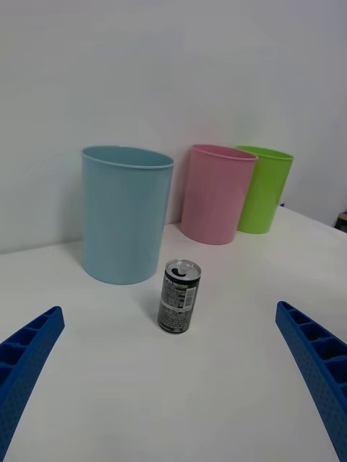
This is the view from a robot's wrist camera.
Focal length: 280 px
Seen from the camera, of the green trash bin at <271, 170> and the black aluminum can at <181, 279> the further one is the green trash bin.
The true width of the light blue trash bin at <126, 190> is 14.5 centimeters.
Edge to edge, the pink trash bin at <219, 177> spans 14.9 centimeters.
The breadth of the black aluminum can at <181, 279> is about 5.1 centimeters.
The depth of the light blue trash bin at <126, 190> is 44.3 centimeters.
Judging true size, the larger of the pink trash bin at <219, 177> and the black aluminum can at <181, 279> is the pink trash bin.
